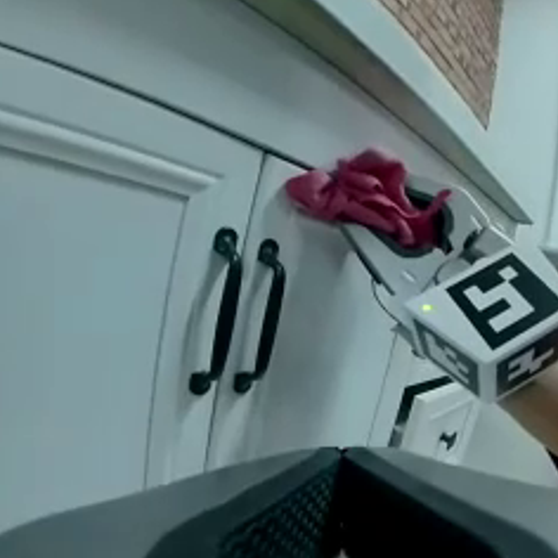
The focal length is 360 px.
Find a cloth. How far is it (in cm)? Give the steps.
Position in the image: (362, 192)
Edge pixels: (309, 170), (438, 217)
Apparent span = sqrt((438 - 309)^2 + (217 - 170)^2) = 137 px
True span: about 10.8 cm
Depth = focal length * true span / apparent span = 360 * 10.8 / 137 = 28.4 cm
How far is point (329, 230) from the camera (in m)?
0.32
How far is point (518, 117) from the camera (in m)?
1.55
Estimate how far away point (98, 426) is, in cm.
19.8
